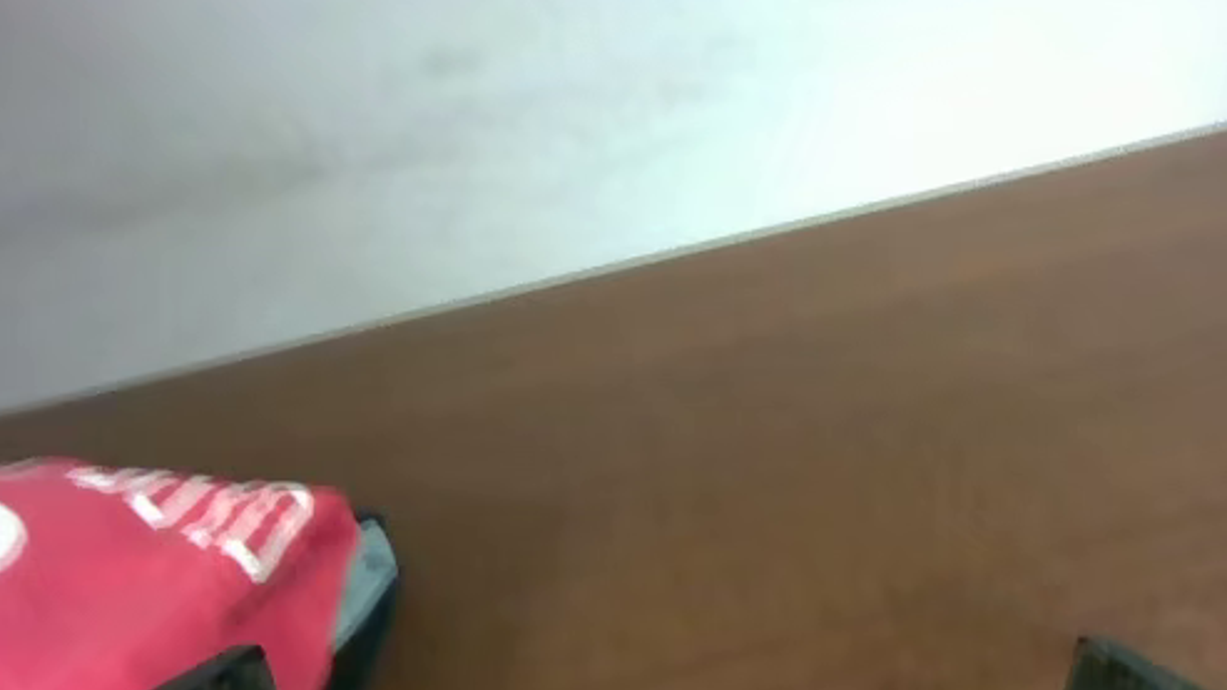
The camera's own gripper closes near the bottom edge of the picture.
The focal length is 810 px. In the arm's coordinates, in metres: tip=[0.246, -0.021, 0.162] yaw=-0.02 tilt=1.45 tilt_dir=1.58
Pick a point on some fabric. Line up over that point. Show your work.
Fabric: pixel (73, 574)
Spot straight below the gripper: below the image
Gap right in the image ≈ -0.186 m
Gap up in the image ≈ 0.102 m
Image right, in the arm's axes = (cos(yaw), sin(yaw)) = (cos(-0.02), sin(-0.02)) = (1.000, -0.020)
Image up, in the arm's axes = (-sin(yaw), cos(yaw)) = (0.020, 1.000)
Move = gap right × image right + gap up × image up = -0.186 × (1.000, -0.020) + 0.102 × (0.020, 1.000) = (-0.184, 0.106) m
Target = tip + move = (0.246, -0.021) + (-0.184, 0.106) = (0.062, 0.085) m
Distance to move = √((-0.184)² + 0.106²) = 0.212 m
Lined up to begin with (within 0.02 m)? 0.212 ≥ 0.02, so no
